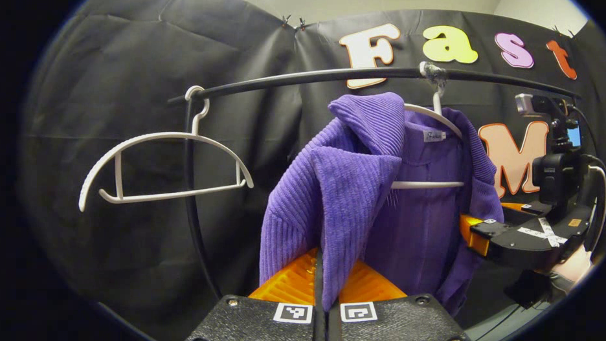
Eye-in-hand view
Tell me if point x=190, y=241 is farther away than the black rail @ x=314, y=75.
Yep.

depth check: point x=471, y=72 vs point x=257, y=213, which is farther
Point x=257, y=213.

Measure how much further back point x=267, y=148 is relative to point x=423, y=74.
46.7 cm.

Checking: how far is point x=235, y=46 from my camera right now?
56.6 cm.

What's the camera depth reading for point x=386, y=49?
62.4 cm.

